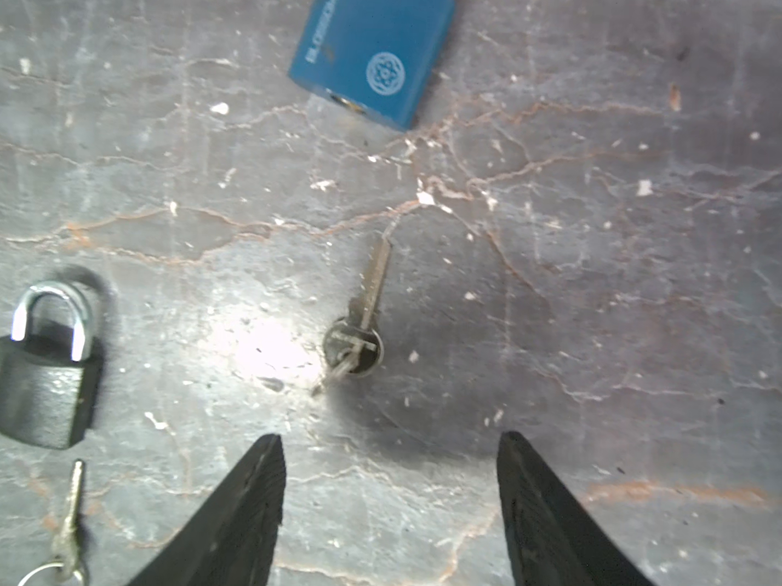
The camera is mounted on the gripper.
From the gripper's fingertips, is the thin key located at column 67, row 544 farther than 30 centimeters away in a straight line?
nope
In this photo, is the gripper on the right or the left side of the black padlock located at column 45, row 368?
right
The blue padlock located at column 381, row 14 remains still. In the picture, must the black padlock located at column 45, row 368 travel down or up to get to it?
up
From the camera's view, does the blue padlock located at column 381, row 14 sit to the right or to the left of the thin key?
right
